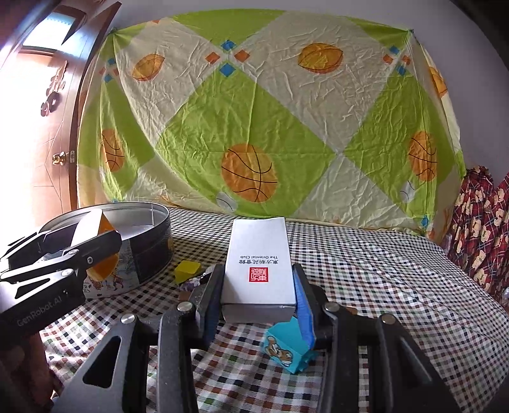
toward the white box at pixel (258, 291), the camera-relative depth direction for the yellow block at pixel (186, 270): closer
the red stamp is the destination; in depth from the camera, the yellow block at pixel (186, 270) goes closer
